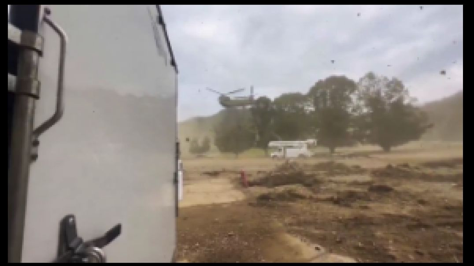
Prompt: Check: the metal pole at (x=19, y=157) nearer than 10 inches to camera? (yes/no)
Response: no

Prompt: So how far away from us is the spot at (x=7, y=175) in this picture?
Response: ~23.6 inches

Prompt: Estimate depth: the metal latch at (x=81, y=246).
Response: ~30.0 inches

